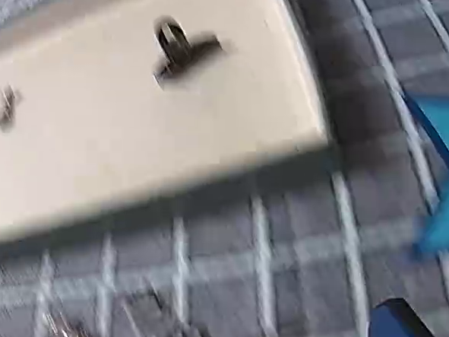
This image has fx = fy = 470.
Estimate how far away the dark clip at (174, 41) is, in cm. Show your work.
Physical size ≈ 3.5 cm
Edge pixels: (161, 20), (192, 67)
Apparent size = √((192 − 161)² + (67 − 20)²) = 56 px
Distance = focal length × physical size ÷ apparent size = 470 × 3.5 ÷ 56 = 29.4 cm
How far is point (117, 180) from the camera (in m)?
0.257
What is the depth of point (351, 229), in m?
0.191
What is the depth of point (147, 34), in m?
0.318
